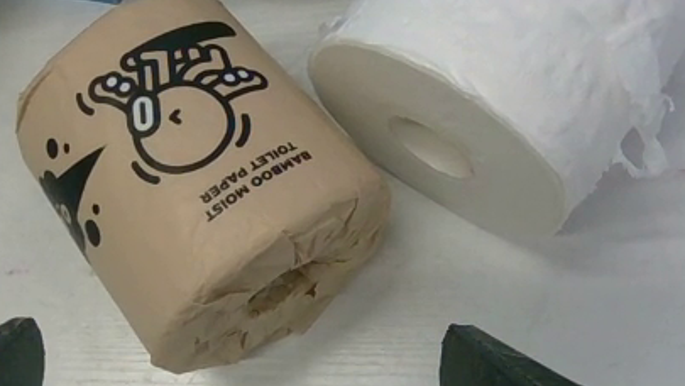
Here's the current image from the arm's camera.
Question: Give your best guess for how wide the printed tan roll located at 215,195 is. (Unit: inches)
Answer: My estimate is 3.9 in.

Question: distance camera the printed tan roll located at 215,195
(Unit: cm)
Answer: It's roughly 23.6 cm from the lens.

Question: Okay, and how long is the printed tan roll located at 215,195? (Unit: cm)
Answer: About 14.9 cm.

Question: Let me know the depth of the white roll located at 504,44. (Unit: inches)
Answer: The camera is 8.7 in from the white roll located at 504,44.

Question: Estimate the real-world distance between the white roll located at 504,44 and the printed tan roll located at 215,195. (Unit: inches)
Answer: Somewhere around 3.9 in.

